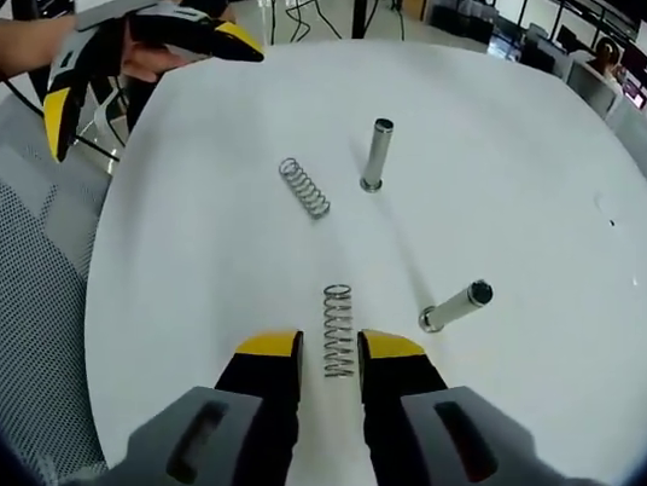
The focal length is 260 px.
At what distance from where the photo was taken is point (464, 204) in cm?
18.1

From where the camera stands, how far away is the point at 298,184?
0.185 m

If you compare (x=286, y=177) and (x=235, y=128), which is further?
(x=235, y=128)

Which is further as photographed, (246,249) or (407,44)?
(407,44)

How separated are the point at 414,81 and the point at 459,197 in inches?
8.85

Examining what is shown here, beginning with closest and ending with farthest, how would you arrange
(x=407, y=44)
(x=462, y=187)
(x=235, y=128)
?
(x=462, y=187)
(x=235, y=128)
(x=407, y=44)

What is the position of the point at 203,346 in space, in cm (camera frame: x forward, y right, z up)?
(12.6, -6.8, -5.9)

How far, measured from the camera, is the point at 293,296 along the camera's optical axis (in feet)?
0.471

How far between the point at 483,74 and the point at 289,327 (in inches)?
22.12

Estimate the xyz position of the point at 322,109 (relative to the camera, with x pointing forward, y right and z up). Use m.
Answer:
(0.243, 0.000, 0.140)

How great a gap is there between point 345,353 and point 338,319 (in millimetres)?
20

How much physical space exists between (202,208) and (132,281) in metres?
0.077

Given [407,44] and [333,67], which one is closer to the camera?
[333,67]

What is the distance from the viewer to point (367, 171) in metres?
0.178

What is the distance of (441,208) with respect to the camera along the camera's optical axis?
0.178 metres

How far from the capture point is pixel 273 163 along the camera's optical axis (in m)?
0.199

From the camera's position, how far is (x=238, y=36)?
0.442ft

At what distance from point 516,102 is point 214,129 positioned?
48.7 cm

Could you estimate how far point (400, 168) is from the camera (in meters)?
0.199

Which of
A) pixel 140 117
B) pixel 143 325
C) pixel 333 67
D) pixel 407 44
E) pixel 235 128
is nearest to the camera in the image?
pixel 143 325

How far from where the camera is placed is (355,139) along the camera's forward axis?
21.7 centimetres

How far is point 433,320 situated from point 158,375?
0.161 meters

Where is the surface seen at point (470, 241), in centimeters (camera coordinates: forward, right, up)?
(16.4, 10.6, 0.0)
